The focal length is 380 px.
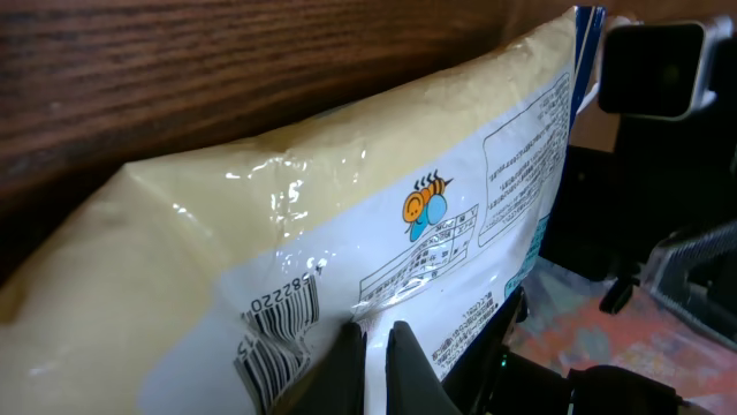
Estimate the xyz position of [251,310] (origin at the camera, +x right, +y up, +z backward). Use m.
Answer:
(-0.022, -0.019, -0.070)

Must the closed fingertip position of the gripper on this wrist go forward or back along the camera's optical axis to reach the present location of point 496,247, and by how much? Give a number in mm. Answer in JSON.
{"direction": "forward", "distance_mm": 47}

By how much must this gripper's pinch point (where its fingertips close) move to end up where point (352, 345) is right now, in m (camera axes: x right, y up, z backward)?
(-0.003, 0.005, 0.016)

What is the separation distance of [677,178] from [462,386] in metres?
0.243

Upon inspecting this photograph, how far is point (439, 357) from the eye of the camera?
137 millimetres

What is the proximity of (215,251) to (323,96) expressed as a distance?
0.046 meters

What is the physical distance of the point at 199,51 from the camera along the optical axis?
2.37 inches

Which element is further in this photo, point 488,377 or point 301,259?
point 488,377

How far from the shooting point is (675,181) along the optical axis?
173 mm

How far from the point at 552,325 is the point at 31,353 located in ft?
3.622

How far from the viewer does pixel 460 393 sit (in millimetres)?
329

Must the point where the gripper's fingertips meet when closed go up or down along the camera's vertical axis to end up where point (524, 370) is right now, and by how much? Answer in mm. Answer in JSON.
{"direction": "down", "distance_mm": 118}

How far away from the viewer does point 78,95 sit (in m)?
0.048

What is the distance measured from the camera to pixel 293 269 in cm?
7.4

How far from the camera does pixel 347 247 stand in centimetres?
8.3

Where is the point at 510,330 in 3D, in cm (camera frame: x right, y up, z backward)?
(16.0, -13.8, -42.3)

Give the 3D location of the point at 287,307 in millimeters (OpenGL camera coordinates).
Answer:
(-17, -20, -76)

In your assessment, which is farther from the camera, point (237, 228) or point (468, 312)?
point (468, 312)

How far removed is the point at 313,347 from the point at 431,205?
47mm

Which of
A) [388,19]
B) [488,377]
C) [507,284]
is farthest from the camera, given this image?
[488,377]

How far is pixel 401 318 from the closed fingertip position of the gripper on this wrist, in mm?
19

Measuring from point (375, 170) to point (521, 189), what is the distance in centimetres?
7.9

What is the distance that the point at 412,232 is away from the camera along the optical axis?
10.0 cm

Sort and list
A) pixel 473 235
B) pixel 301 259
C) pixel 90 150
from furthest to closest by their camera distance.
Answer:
1. pixel 473 235
2. pixel 301 259
3. pixel 90 150

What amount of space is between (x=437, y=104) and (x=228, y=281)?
0.218 feet

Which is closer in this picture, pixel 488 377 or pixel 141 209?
pixel 141 209

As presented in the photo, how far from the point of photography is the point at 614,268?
0.628 ft
